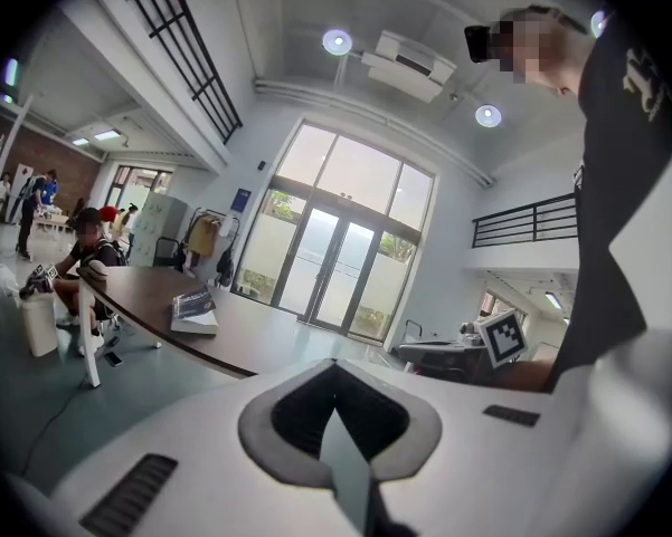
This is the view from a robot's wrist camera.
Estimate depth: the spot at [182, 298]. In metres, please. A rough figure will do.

0.62 metres

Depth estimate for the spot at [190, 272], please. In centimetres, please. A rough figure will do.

250 centimetres

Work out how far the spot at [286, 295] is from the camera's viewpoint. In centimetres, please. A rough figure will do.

338 centimetres

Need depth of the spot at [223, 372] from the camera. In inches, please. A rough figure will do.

17 inches

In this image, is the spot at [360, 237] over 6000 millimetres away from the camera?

no

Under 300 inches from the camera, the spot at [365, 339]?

yes

